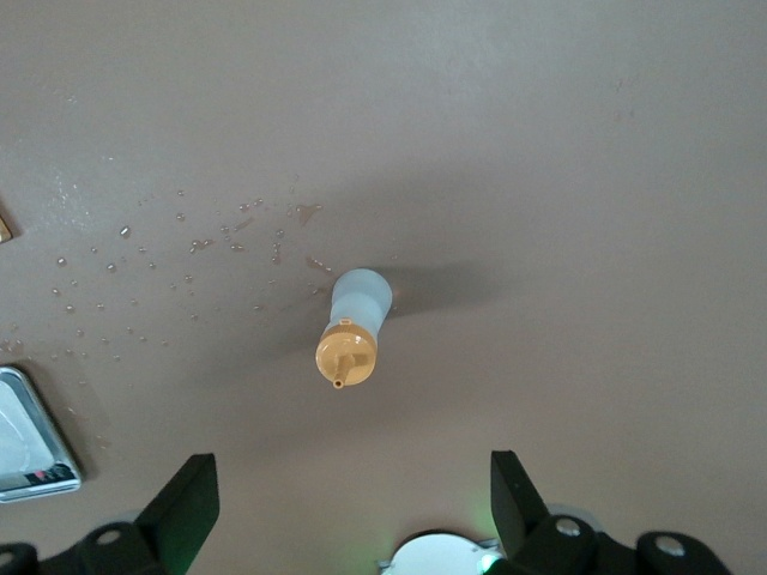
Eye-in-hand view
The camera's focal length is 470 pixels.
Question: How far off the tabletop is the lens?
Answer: The camera is 52 cm above the tabletop.

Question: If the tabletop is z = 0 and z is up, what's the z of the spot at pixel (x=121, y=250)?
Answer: The spot at pixel (x=121, y=250) is 0 cm above the tabletop.

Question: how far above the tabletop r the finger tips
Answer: The fingertips are 39 cm off the tabletop.

